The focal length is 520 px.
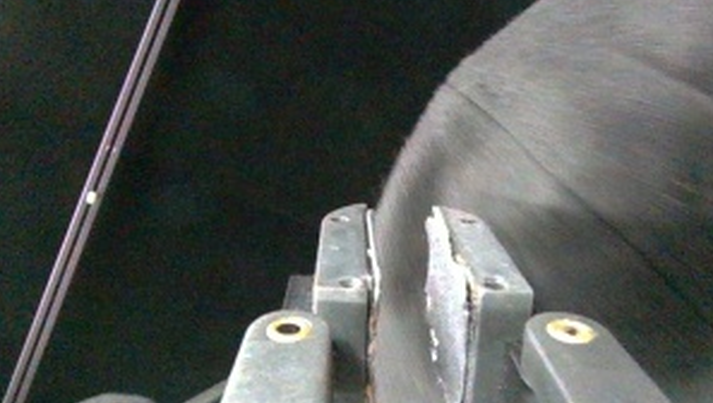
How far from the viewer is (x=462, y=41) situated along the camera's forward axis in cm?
133.6

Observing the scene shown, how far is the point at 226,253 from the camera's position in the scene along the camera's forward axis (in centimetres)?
125.4

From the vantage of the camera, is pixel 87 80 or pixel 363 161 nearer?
pixel 87 80

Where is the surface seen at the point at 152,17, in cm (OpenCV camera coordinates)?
(-41.7, -37.5, 107.0)

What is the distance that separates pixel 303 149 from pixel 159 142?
0.326 metres

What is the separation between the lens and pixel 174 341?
1264 mm

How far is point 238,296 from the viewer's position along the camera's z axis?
129.2 cm

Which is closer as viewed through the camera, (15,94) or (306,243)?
(15,94)

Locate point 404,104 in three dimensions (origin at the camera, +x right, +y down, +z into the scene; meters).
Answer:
(0.121, -0.244, 1.320)

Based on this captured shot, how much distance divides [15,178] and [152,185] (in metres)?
0.264

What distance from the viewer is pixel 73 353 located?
1186 millimetres

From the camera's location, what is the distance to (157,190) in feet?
3.819

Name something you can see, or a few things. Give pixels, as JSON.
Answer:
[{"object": "fabric", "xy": [658, 169]}]

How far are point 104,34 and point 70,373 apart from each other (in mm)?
768

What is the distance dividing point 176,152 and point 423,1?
688 millimetres

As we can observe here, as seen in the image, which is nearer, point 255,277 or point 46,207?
point 46,207

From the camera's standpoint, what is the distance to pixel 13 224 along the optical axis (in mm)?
1076

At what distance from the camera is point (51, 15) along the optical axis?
1.019 m
